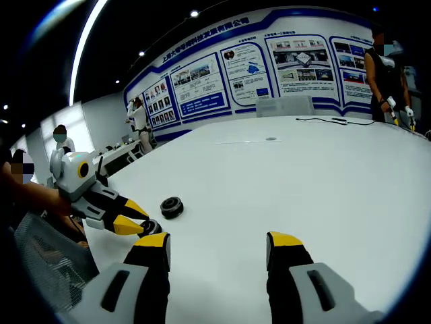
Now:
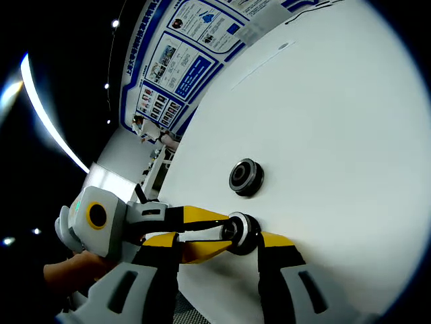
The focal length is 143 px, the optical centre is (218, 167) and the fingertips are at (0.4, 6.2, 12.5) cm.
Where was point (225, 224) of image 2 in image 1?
[146, 221]
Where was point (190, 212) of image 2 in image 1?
[130, 203]
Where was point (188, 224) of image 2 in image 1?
[126, 207]
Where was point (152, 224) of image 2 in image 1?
[105, 197]
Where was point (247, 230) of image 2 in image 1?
[153, 231]
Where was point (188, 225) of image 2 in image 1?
[126, 208]
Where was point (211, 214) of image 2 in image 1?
[141, 210]
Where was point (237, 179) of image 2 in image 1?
[166, 205]
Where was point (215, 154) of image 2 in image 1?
[166, 181]
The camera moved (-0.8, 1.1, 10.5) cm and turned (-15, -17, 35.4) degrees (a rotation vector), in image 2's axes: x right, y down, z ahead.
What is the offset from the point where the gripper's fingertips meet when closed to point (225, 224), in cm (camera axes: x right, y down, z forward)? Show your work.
In image 1: (146, 221)
Lens distortion: too large to triangulate
Depth by eye ≈ 14.0 cm
Right of the camera ≈ 0.8 cm
Down from the camera ≈ 5.9 cm
Offset = (right, down, depth) - fingertips = (0.8, 5.9, 14.0) - (0.4, 6.2, 12.5) = (0.4, -0.3, 1.5) cm
Between the fingers? maybe
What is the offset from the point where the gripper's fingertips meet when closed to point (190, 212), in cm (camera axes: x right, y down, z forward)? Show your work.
In image 1: (130, 203)
Lens distortion: too large to triangulate
Depth by eye ≈ 14.1 cm
Right of the camera ≈ -2.9 cm
Down from the camera ≈ 4.7 cm
Offset = (right, down, depth) - fingertips = (-2.9, 4.7, 14.1) - (0.4, 6.2, 12.5) = (-3.3, -1.5, 1.6) cm
Between the fingers? no
